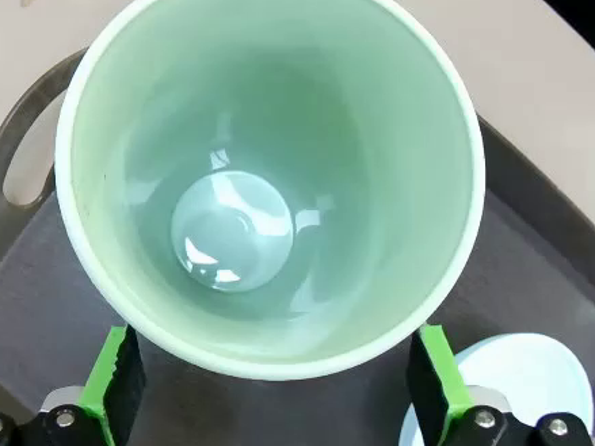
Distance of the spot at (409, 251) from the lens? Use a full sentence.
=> The spot at (409, 251) appears at a camera distance of 121 mm.
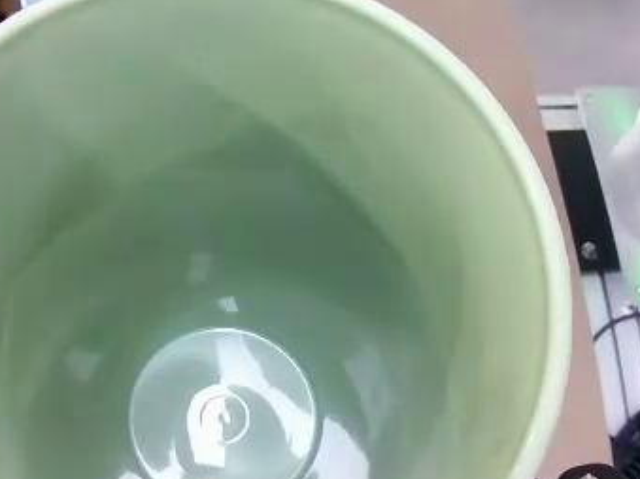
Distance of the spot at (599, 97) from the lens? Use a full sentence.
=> The spot at (599, 97) appears at a camera distance of 680 mm.
